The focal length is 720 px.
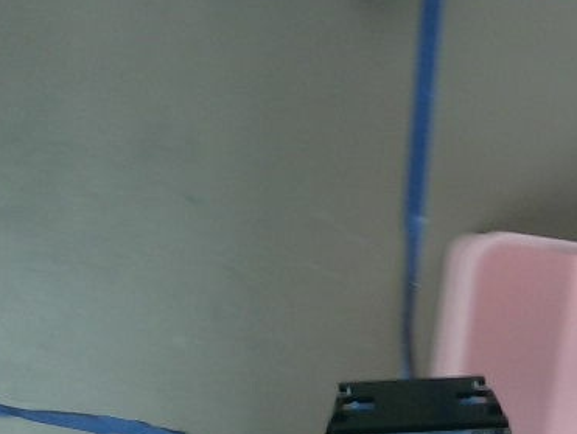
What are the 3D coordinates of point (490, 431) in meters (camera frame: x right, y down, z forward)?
(0.036, 0.039, 0.126)

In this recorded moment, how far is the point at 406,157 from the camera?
0.34 meters

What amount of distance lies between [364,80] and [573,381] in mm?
177

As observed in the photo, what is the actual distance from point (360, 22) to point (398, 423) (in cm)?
24.6

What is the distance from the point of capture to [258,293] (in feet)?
1.16

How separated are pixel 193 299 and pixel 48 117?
11.0cm

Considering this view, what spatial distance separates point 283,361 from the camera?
35.3 cm

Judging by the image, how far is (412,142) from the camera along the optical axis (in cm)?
34.0

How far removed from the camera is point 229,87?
1.139 ft

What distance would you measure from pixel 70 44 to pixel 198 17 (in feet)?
0.20

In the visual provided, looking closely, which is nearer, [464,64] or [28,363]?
[464,64]

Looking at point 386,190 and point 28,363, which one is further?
point 28,363

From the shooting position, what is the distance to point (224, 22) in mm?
345

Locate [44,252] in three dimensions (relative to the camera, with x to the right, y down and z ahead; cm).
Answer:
(-11.7, 1.7, 36.1)

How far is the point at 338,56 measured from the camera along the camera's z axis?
1.118 feet

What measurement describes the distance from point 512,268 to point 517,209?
0.093 feet

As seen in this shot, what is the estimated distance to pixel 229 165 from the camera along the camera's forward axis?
1.147ft

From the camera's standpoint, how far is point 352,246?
0.35 meters

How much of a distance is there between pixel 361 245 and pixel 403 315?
1.56 inches

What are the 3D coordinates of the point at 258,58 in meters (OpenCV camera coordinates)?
(-0.014, -0.075, 0.345)
